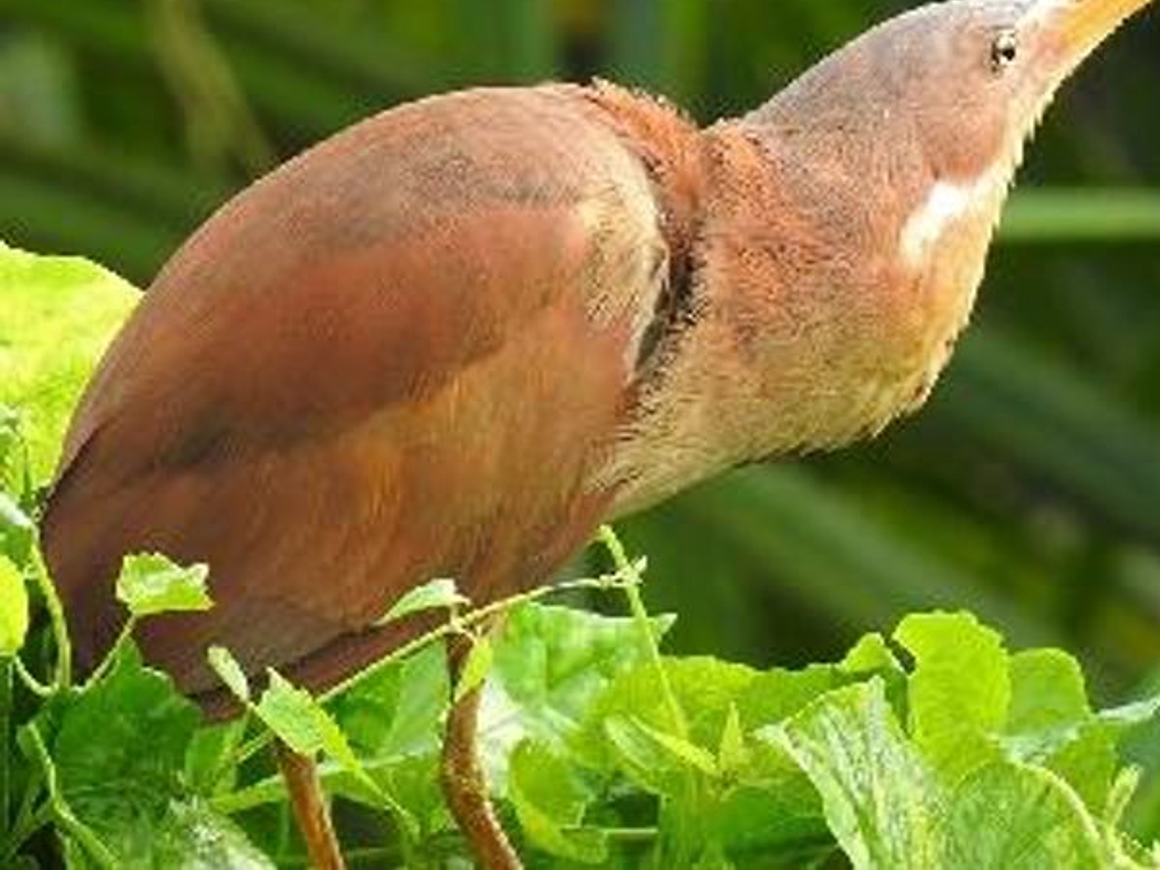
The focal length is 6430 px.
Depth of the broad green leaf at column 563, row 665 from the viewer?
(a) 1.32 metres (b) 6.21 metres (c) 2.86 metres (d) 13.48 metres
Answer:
a
